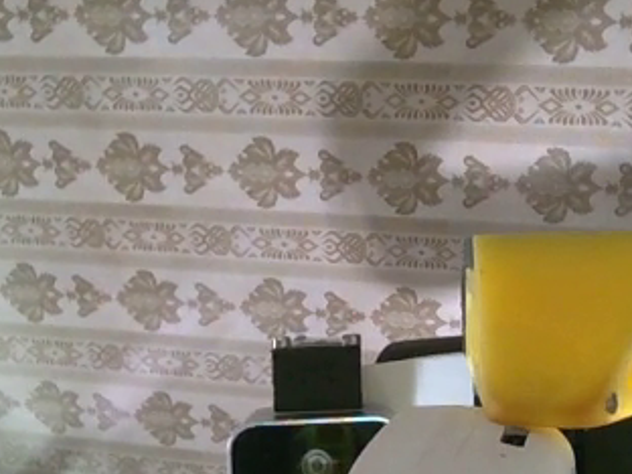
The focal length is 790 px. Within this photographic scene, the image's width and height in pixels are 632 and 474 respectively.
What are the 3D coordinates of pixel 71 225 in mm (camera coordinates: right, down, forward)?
(-246, -11, 847)

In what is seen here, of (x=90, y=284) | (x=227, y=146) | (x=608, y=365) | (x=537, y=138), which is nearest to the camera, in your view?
(x=608, y=365)

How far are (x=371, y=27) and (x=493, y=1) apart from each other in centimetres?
10.7

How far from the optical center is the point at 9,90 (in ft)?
2.68

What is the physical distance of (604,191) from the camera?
67.0 cm

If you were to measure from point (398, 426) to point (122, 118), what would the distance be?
728mm

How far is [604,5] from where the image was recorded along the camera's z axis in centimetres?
62.3

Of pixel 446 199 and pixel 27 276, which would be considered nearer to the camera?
pixel 446 199

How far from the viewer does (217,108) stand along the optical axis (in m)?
0.76

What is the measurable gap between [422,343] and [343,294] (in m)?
0.56

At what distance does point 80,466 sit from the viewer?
95.7 centimetres

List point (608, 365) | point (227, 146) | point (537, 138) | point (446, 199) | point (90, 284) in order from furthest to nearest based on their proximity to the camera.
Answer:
point (90, 284)
point (227, 146)
point (446, 199)
point (537, 138)
point (608, 365)

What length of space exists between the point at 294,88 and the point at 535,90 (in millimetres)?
215

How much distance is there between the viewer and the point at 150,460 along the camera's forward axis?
0.92 metres

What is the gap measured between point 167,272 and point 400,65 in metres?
0.32

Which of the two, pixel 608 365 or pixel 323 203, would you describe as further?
pixel 323 203

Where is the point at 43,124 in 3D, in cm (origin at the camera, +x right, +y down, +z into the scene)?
(-26.3, -10.9, 81.7)

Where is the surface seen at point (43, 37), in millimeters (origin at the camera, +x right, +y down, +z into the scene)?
(-252, -186, 785)

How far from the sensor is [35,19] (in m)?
0.78

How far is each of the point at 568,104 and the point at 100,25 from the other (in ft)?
1.42

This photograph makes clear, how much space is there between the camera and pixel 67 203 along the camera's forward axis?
0.84 m

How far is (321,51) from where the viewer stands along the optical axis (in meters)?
0.71

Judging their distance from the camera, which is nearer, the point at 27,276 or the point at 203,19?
the point at 203,19
